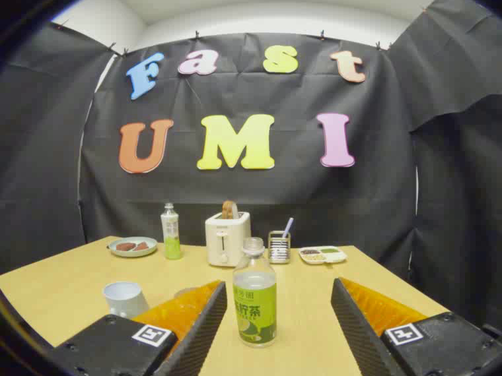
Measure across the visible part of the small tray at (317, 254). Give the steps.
Physical size ≈ 15.8 cm
Edges: (299, 256), (345, 253)
Size in pixels = √((345 − 299)² + (256 − 253)²) = 46 px
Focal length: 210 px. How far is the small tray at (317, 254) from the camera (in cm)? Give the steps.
Distance from the camera = focal length × physical size ÷ size in pixels = 210 × 15.8 ÷ 46 = 72.1 cm
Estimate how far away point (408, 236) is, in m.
0.898
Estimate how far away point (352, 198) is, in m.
0.919
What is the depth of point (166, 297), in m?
0.387
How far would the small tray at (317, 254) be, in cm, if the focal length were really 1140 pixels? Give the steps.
Distance from the camera = focal length × physical size ÷ size in pixels = 1140 × 15.8 ÷ 46 = 391.6 cm
